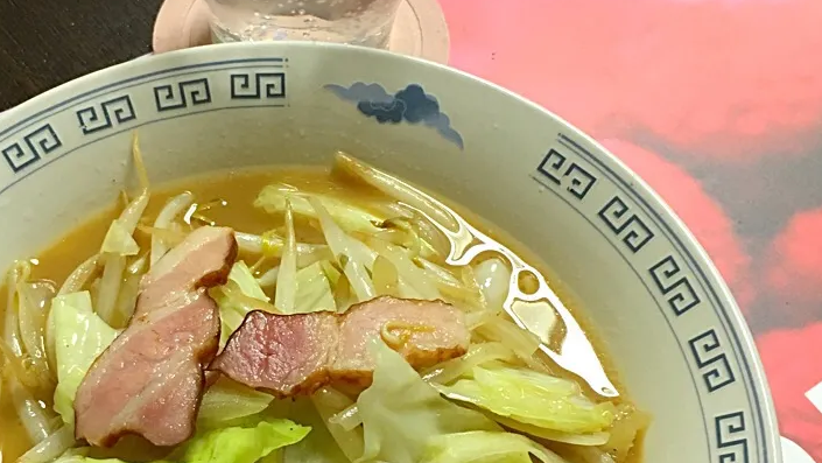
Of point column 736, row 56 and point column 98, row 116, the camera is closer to point column 98, row 116.
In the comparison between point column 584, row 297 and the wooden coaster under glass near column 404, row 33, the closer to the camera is point column 584, row 297.
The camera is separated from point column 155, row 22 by 486 millimeters.
